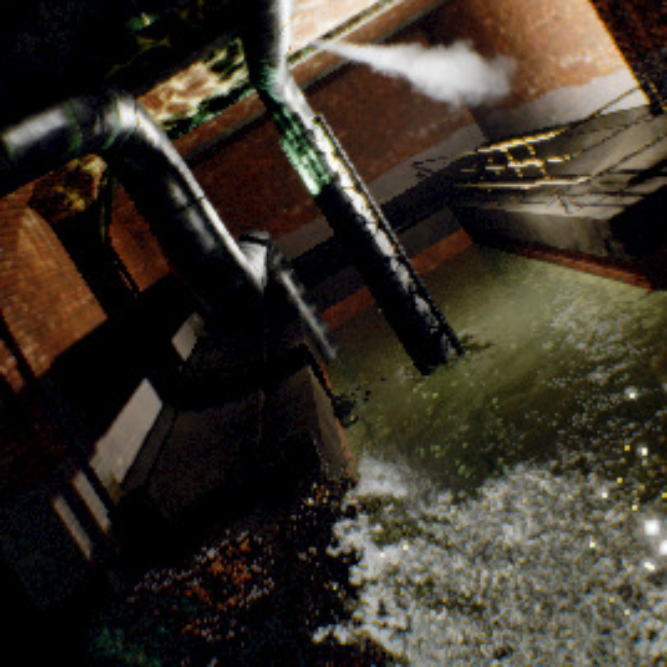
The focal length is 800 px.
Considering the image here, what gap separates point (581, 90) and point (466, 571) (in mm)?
8980

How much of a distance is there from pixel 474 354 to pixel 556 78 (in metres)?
8.17

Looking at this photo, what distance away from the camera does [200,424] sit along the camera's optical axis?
12119mm

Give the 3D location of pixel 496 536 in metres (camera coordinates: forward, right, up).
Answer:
(15.53, 2.94, -3.60)

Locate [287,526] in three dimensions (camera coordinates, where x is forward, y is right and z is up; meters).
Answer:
(7.68, -0.45, -1.73)

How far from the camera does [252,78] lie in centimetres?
1156

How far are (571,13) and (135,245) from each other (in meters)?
10.1

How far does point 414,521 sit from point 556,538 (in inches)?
109

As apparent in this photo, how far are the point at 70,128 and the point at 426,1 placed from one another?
1343cm

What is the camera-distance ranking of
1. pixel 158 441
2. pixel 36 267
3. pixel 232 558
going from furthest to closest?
pixel 158 441 → pixel 36 267 → pixel 232 558

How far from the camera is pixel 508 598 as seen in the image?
13.5 meters

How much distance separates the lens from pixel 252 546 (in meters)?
7.71

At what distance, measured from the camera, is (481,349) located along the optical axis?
2158 cm

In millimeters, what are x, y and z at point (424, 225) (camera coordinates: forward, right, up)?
(20785, 2322, 2934)

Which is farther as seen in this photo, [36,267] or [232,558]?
[36,267]

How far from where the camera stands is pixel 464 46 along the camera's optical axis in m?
19.5

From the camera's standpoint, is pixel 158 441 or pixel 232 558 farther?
pixel 158 441

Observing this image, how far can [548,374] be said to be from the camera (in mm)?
19874

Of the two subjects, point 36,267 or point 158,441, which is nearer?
point 36,267

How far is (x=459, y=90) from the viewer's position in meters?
22.3

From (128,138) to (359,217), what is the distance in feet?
22.1

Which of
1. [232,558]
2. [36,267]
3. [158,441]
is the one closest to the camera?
[232,558]

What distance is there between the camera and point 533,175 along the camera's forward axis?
16.6 metres
